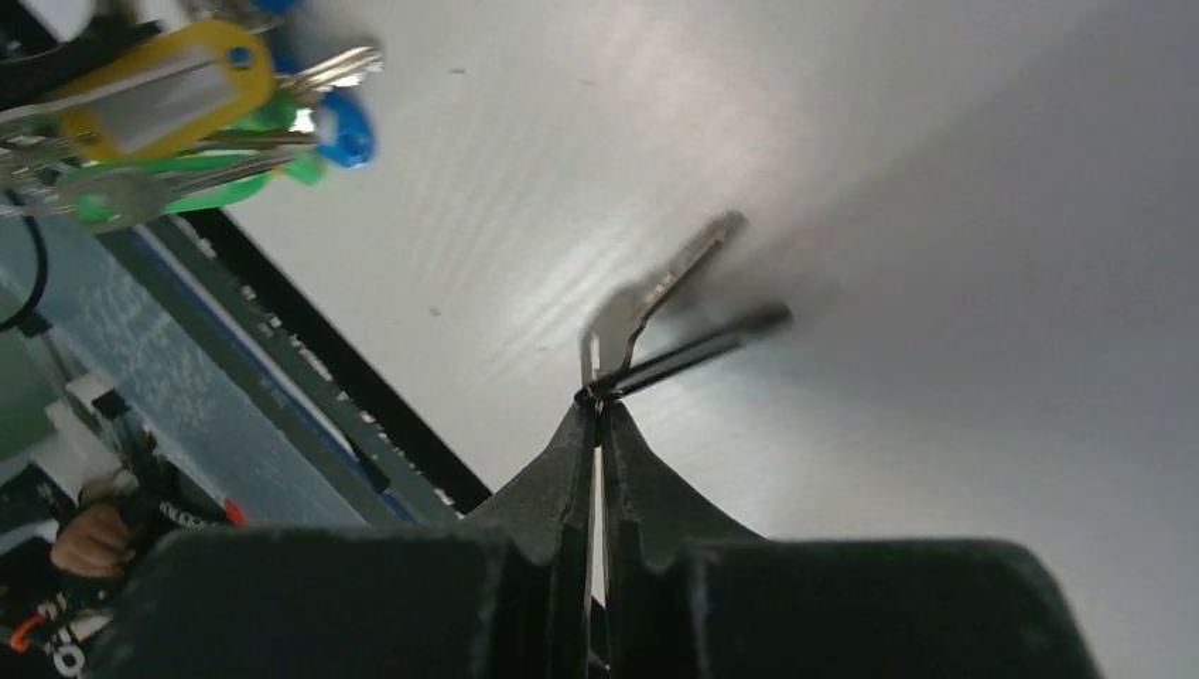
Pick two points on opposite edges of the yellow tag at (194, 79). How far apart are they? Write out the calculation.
True span ≈ 4.7 cm
Edge pixels: (85, 138), (264, 43)
Span in pixels = √((264 − 85)² + (138 − 43)²) = 203 px
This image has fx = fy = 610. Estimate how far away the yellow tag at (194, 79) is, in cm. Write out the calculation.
Distance = focal length × true span ÷ span in pixels = 610 × 4.7 ÷ 203 = 14.1 cm
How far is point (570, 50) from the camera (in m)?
0.12
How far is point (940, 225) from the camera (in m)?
0.10
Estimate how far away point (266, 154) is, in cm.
16.3
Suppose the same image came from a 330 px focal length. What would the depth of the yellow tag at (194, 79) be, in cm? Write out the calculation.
Distance = focal length × true span ÷ span in pixels = 330 × 4.7 ÷ 203 = 7.6 cm
